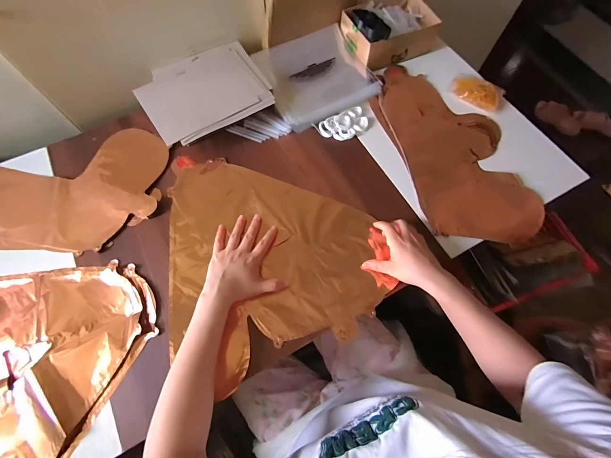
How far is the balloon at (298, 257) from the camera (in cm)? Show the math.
Opposite edges: (221, 159), (221, 400)
Physical span ≈ 41.7 cm
Span in pixels = 400 − 159 = 241 px
Focal length ≈ 290 px
Depth = focal length × physical span / span in pixels = 290 × 41.7 / 241 = 50.2 cm
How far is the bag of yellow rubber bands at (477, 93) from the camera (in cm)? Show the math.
Opposite edges: (452, 81), (501, 104)
Physical span ≈ 11.7 cm
Span in pixels = √((501 − 452)² + (104 − 81)²) = 54 px
Depth = focal length × physical span / span in pixels = 290 × 11.7 / 54 = 62.8 cm
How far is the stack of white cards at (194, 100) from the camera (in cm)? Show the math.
Opposite edges: (148, 117), (257, 67)
Physical span ≈ 23.9 cm
Span in pixels = √((257 − 148)² + (117 − 67)²) = 120 px
Depth = focal length × physical span / span in pixels = 290 × 23.9 / 120 = 57.8 cm
